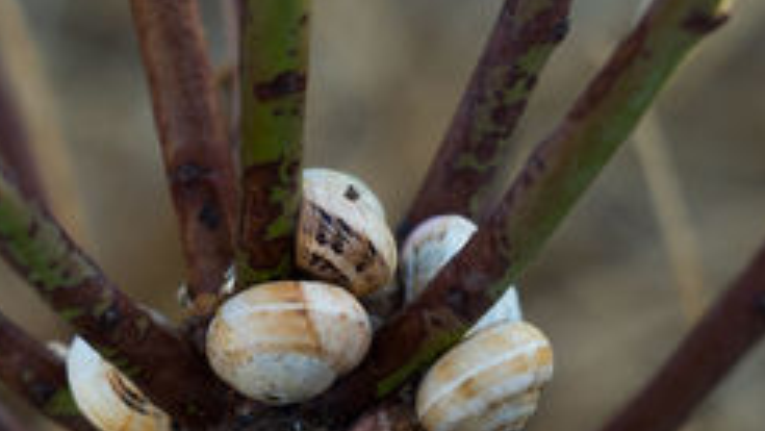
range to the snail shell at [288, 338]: 7.8 inches.
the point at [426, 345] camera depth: 7.8 inches.
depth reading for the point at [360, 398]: 8.2 inches.
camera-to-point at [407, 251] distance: 8.3 inches.
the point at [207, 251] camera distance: 8.5 inches.
